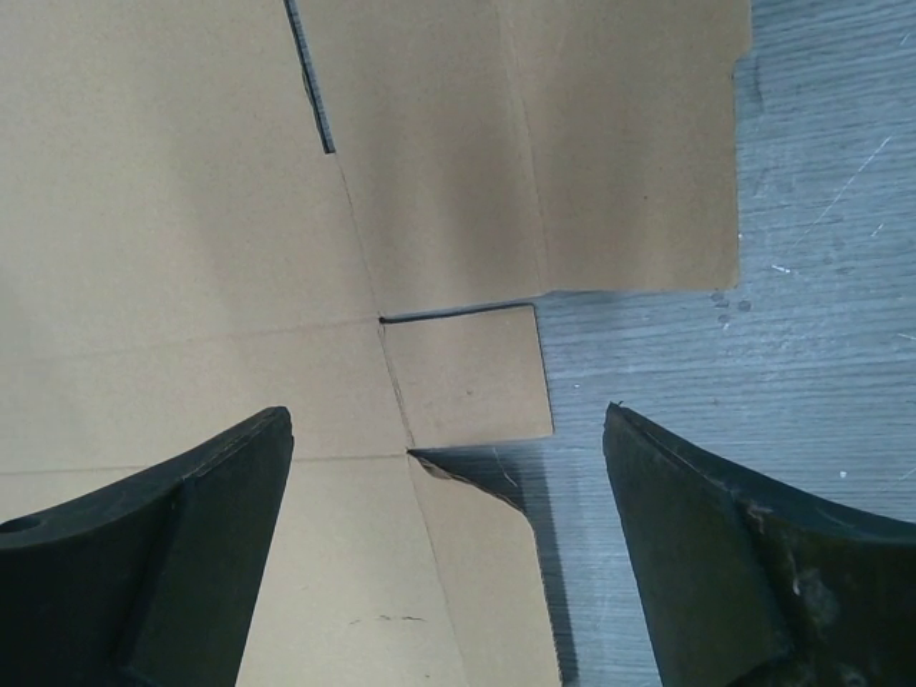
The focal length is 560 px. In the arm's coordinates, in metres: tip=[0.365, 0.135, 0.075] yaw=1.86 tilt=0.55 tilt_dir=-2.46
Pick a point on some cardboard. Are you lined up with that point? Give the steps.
Cardboard: at (202, 268)
Where the gripper would land: (483, 338)
Gap right in the picture ~ -0.112 m
Gap up in the picture ~ 0.021 m
Picture right, in the arm's axes = (cos(yaw), sin(yaw)) = (cos(1.86), sin(1.86)) = (-0.285, 0.958)
Picture up, in the arm's axes = (-sin(yaw), cos(yaw)) = (-0.958, -0.285)
Move = gap right * picture right + gap up * picture up = -0.112 * (-0.285, 0.958) + 0.021 * (-0.958, -0.285) = (0.012, -0.113) m
New position = tip + move = (0.365, 0.135) + (0.012, -0.113) = (0.377, 0.022) m
Distance to move = sqrt(0.012**2 + (-0.113)**2) = 0.114 m
Lined up (within 0.02 m)? 0.114 >= 0.02, so no
